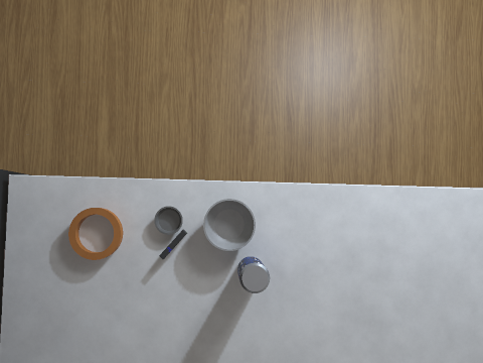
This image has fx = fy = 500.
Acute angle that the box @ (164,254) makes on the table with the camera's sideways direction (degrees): 48°
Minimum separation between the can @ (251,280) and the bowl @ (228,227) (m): 0.02 m
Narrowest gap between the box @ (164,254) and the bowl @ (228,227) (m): 0.04 m
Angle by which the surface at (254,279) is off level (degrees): 0°
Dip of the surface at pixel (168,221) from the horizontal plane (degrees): 0°
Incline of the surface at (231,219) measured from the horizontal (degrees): 0°
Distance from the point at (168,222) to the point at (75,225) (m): 0.18 m
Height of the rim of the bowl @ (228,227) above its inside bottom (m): 0.03 m
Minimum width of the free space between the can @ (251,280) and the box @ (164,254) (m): 0.12 m
